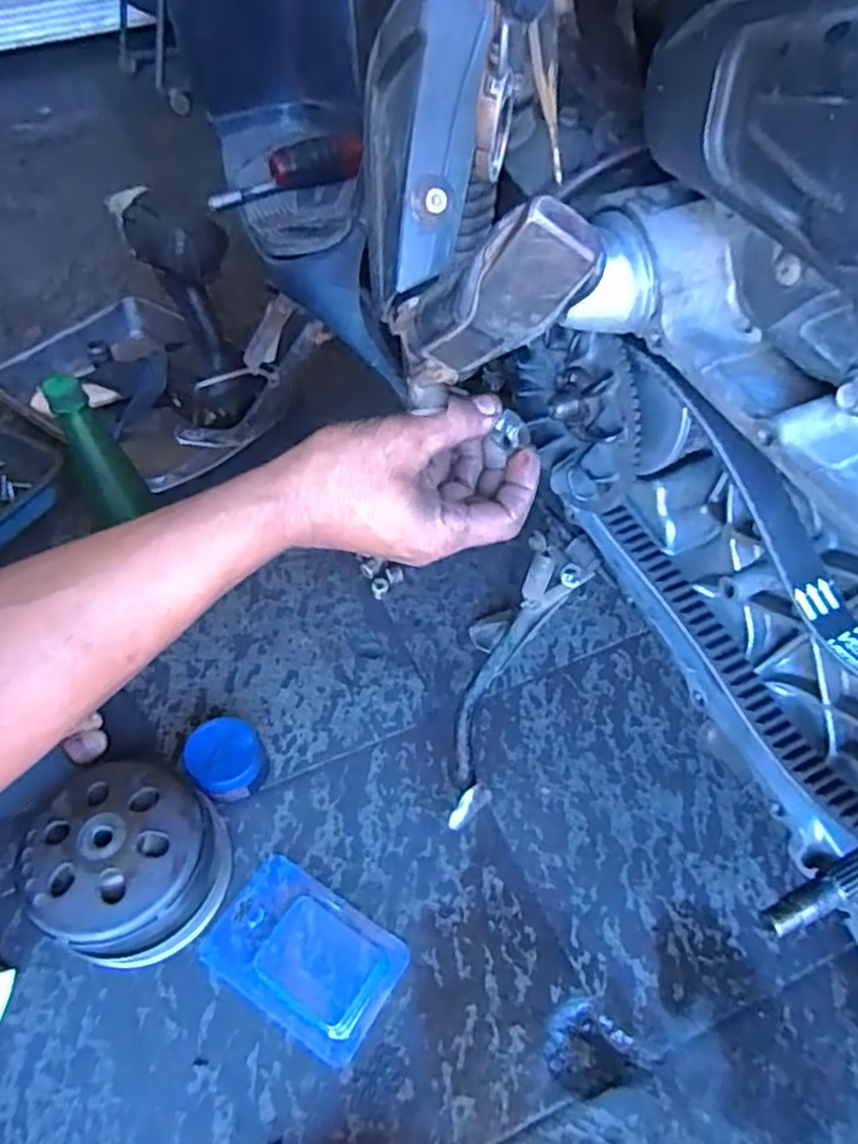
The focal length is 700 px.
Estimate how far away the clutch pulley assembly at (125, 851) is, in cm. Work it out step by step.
Endpoints: (19, 863), (232, 863)
True span ≈ 15.8 cm
Span in the image = 232 - 19 = 213 px
Distance = focal length · true span / span in the image = 700 · 15.8 / 213 = 51.9 cm
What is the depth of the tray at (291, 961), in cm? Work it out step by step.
Endpoints: (227, 907), (379, 1015)
True span ≈ 13.8 cm
Span in the image = √((379 - 227)² + (1015 - 907)²) = 186 px
Distance = focal length · true span / span in the image = 700 · 13.8 / 186 = 51.9 cm
